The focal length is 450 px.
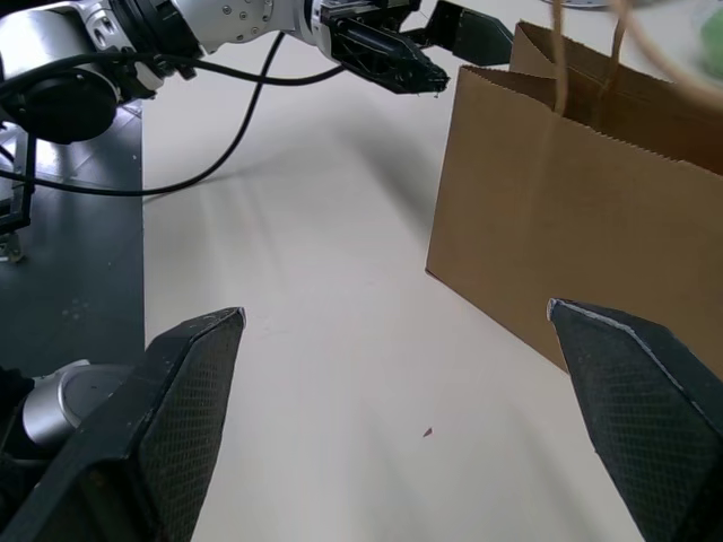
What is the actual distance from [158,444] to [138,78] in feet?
1.093

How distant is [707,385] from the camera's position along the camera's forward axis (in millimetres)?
63

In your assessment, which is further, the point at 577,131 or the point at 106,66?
the point at 106,66

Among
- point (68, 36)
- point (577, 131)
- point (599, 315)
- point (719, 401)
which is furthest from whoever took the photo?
point (68, 36)

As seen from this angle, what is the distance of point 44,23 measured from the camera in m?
0.292

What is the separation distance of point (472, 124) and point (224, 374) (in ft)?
0.645

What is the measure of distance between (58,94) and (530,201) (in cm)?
31.1

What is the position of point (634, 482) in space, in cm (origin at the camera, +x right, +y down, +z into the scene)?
(4.6, 3.5, 7.2)

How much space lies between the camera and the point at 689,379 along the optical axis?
6.3 centimetres

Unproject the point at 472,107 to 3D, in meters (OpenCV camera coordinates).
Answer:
(0.061, -0.083, 0.229)

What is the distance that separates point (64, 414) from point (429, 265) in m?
0.316

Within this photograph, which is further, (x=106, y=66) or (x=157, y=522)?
(x=106, y=66)

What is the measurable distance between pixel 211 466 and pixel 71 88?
31.6 cm

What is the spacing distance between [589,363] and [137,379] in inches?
3.17

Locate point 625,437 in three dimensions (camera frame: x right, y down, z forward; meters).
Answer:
(0.045, 0.028, 0.074)

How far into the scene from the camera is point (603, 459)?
0.082 m

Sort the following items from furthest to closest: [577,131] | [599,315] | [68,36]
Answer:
[68,36] > [577,131] > [599,315]

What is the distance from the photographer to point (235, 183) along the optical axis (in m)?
0.415

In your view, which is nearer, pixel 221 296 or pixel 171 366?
pixel 171 366

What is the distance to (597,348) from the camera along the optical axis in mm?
83

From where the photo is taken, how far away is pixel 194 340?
7.6 cm

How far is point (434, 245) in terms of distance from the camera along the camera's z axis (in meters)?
0.316

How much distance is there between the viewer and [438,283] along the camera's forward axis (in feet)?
1.106
